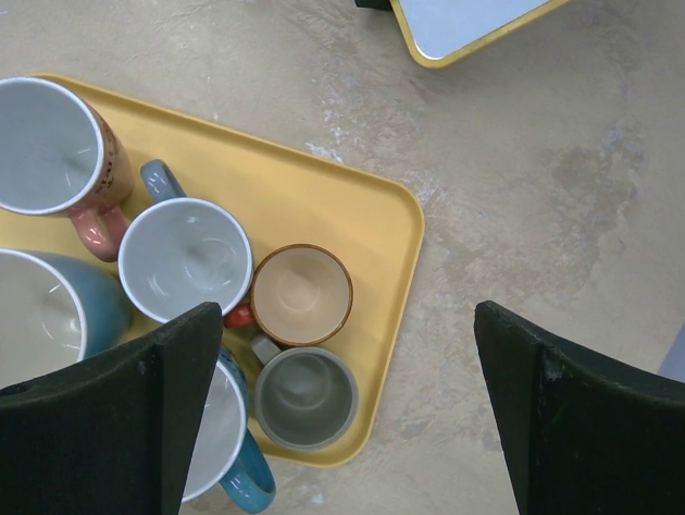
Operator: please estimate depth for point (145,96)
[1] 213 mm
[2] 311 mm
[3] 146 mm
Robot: 2
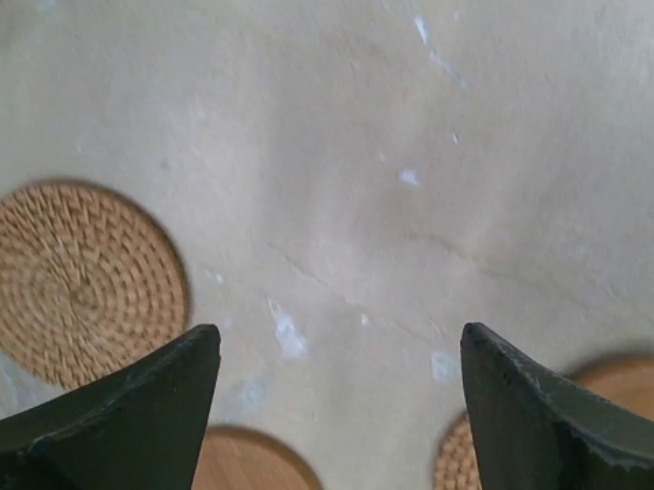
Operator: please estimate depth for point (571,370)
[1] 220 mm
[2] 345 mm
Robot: 1
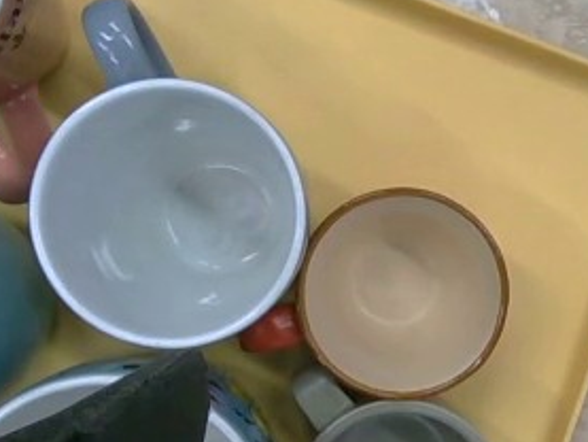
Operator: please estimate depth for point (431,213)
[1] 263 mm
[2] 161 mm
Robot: 1
